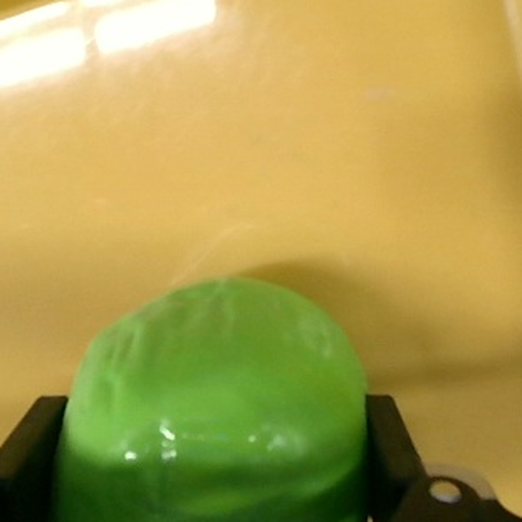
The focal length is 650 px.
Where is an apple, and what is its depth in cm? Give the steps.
Location: (212, 427)
Edges: (59, 440), (366, 440)
Span in pixels = 366 - 59 = 307 px
Physical span ~ 6.1 cm
Distance = focal length * physical span / span in pixels = 650 * 6.1 / 307 = 12.9 cm
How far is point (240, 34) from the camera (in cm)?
16.3
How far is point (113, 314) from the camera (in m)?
0.187
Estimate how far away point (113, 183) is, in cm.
17.7
